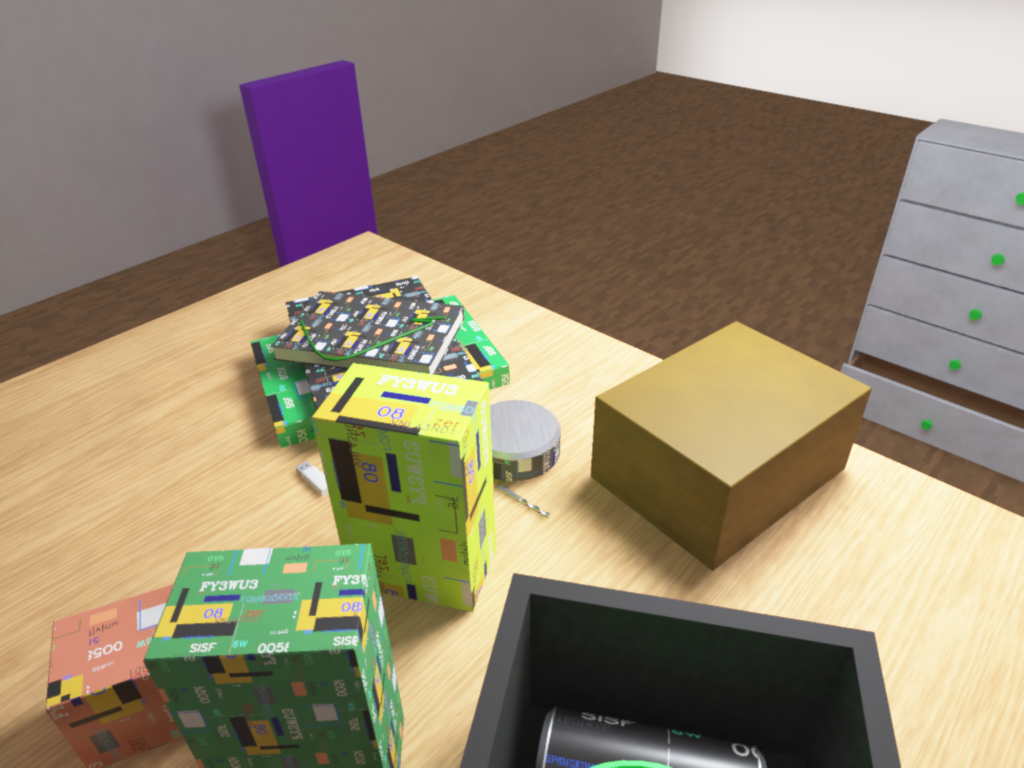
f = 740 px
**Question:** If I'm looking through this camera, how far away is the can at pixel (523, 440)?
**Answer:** 26.2 inches

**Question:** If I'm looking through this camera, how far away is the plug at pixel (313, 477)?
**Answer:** 26.4 inches

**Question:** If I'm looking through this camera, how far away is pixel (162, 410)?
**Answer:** 30.2 inches

